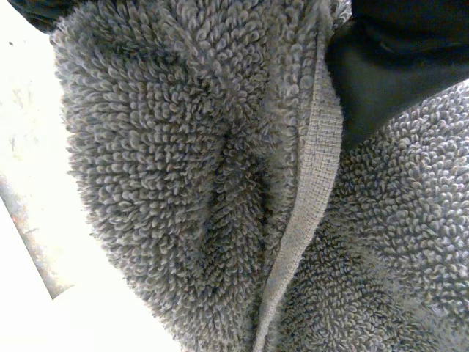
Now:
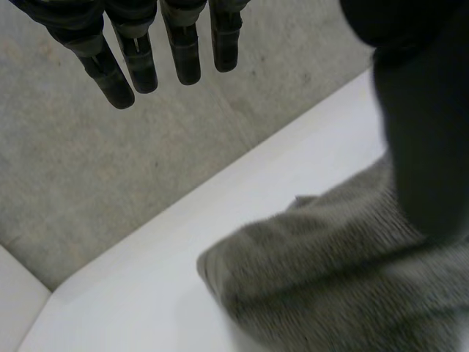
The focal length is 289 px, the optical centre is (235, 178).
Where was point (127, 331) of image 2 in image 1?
out of view
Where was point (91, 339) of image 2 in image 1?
out of view
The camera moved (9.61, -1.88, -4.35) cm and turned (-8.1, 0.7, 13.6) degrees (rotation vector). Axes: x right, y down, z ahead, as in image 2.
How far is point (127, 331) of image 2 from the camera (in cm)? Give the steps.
Match in image 1: out of view, so can't triangulate
Estimated depth ≈ 32.2 cm
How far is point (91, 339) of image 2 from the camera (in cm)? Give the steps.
Match in image 1: out of view, so can't triangulate
Estimated depth ≈ 35.1 cm
